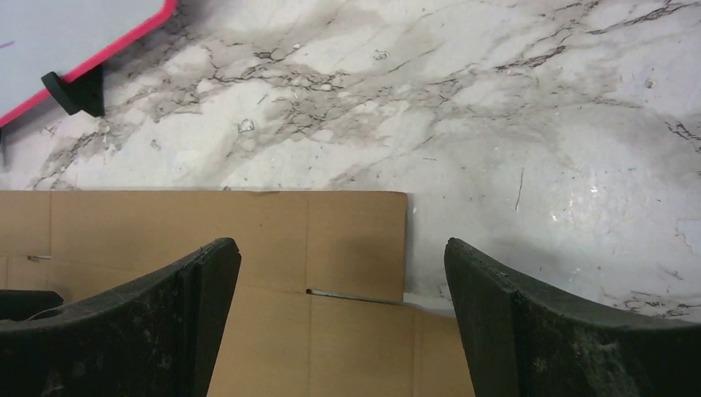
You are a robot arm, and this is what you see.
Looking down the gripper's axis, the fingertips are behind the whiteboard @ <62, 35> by 6.4 inches.
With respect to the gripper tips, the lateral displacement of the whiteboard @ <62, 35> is 7.7 inches left.
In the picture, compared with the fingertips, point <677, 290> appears lower.
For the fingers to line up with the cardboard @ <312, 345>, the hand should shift 0.7 inches left.
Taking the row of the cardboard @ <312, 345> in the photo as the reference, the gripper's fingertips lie above it.
